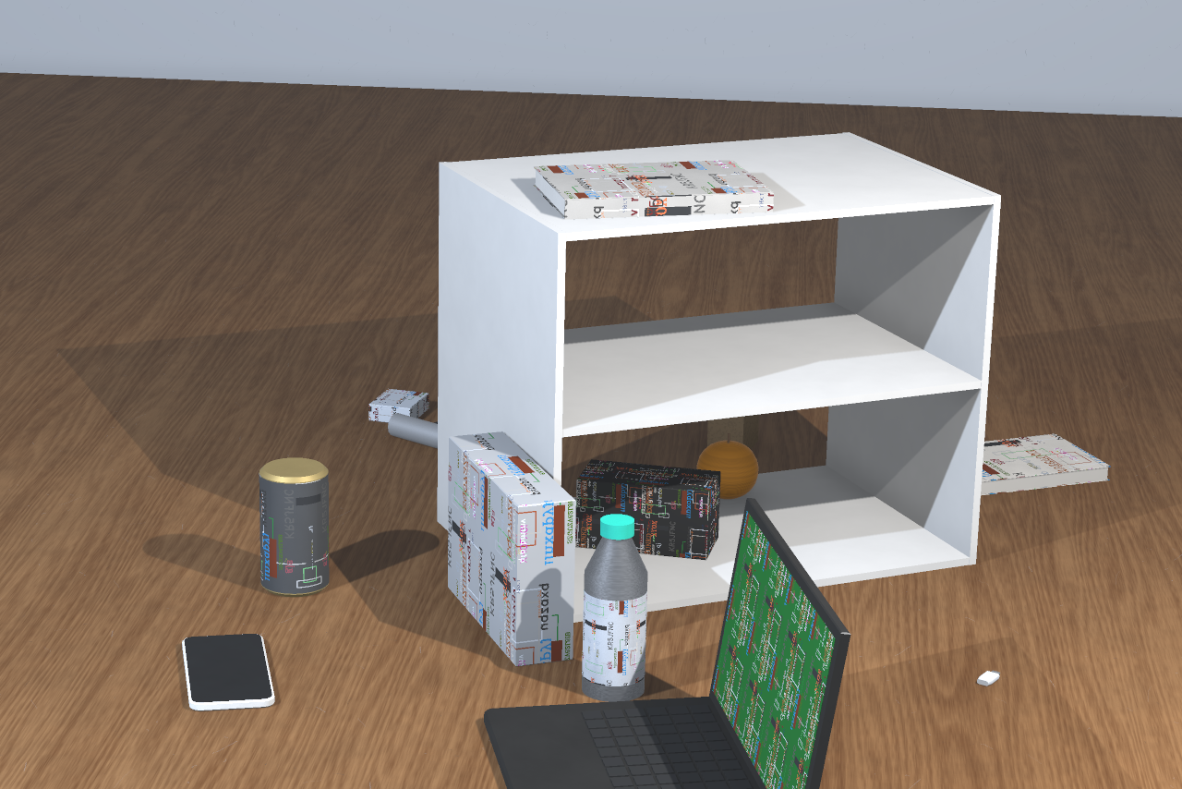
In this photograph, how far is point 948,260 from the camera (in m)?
2.727

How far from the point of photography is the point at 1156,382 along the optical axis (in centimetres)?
336.3

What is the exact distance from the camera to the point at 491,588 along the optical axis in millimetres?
2527

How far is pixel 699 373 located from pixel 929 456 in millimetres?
276

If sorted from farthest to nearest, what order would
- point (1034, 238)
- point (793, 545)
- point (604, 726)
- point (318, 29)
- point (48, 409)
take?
point (318, 29), point (1034, 238), point (48, 409), point (793, 545), point (604, 726)

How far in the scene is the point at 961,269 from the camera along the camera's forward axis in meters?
2.706

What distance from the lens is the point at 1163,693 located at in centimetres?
245.4

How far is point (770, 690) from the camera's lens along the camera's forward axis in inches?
87.40

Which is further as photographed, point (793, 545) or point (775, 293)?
point (775, 293)

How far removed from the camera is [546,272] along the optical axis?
8.183 ft

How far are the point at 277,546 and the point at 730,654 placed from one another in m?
0.505

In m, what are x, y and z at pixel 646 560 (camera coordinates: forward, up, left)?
(2.722, -0.165, -0.056)

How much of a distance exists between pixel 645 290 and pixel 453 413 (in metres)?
0.999

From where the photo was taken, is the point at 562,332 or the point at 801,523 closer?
the point at 562,332

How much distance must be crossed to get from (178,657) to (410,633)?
21.7 centimetres

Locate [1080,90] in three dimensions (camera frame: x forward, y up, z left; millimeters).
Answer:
(4931, 550, -885)

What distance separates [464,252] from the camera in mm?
2683

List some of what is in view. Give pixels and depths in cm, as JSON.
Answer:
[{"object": "book", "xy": [1037, 465], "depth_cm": 300.1}, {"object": "box", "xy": [512, 548], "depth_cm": 245.9}]
